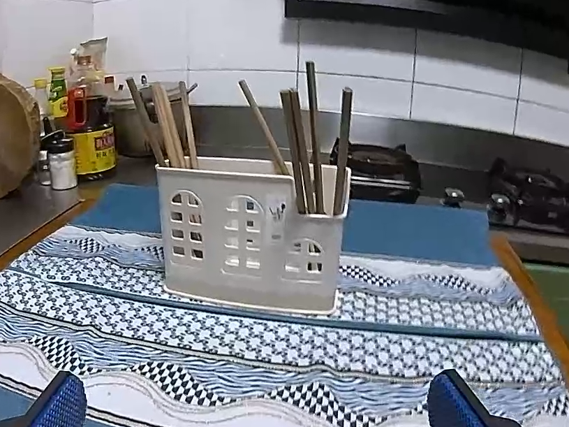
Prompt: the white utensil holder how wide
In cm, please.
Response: 18.6

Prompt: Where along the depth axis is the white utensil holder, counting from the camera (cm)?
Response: 42.6

